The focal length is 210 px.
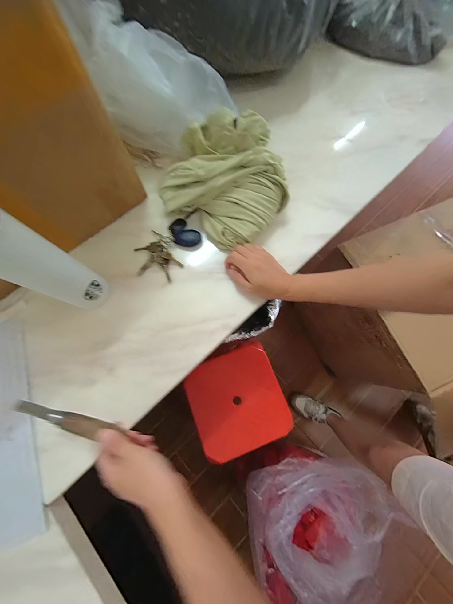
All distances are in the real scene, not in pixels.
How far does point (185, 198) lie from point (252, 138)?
155mm

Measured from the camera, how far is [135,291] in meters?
0.41

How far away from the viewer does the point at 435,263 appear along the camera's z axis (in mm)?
260

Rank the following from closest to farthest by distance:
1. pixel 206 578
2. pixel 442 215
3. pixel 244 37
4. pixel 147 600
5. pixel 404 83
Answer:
pixel 206 578 → pixel 147 600 → pixel 244 37 → pixel 404 83 → pixel 442 215

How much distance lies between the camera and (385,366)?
0.70 m

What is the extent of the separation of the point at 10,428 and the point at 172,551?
0.34 metres

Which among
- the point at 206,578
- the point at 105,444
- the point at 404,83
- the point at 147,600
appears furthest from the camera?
the point at 404,83

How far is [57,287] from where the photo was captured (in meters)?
0.31

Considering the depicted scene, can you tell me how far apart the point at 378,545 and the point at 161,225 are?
1.08m

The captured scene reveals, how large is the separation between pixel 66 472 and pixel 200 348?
27.9 cm

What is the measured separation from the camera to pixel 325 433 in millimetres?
1002

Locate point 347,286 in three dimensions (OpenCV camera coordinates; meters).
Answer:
(0.183, -0.023, 0.319)

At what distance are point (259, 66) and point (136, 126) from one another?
337 millimetres

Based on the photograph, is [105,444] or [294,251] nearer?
[105,444]

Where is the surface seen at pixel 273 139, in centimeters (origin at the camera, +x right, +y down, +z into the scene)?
(10.9, -37.5, 48.6)

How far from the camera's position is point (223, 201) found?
1.318ft

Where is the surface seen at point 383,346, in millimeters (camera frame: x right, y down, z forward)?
(475, 135, 636)

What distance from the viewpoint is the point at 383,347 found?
0.64m

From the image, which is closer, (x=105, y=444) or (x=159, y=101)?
(x=105, y=444)

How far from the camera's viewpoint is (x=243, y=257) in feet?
1.25

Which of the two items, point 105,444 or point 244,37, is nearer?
point 105,444

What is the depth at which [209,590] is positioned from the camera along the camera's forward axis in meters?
0.19

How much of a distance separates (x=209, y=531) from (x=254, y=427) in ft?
1.33
